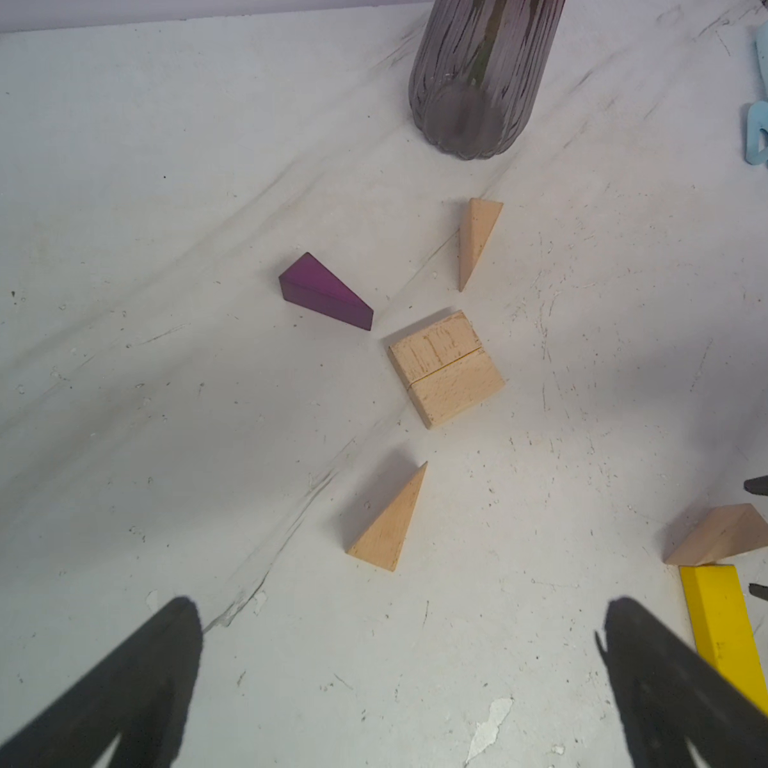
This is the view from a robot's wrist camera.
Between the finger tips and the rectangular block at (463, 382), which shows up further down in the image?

the finger tips

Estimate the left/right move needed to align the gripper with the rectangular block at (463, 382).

3.5 centimeters to the right

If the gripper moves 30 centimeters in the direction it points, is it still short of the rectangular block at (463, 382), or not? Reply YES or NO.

NO

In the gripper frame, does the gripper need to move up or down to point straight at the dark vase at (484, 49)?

up

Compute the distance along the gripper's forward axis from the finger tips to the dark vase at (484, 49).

approx. 32.3 centimeters

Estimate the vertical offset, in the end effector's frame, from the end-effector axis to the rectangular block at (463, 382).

4.1 centimeters down

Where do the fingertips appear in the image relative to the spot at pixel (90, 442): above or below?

below

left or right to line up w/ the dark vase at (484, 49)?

right

